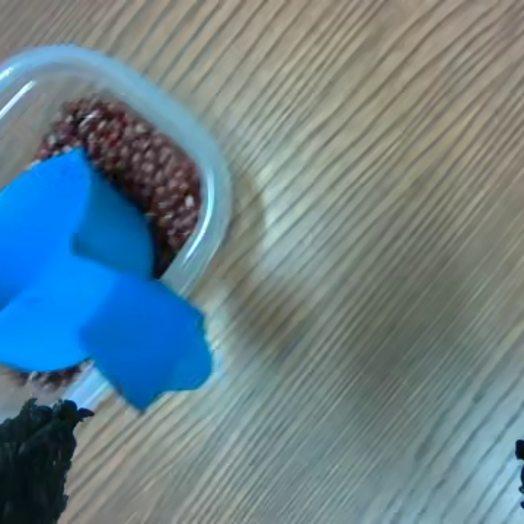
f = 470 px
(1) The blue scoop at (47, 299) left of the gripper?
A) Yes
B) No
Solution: A
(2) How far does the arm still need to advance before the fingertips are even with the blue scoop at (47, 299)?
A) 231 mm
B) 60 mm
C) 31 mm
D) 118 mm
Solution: B
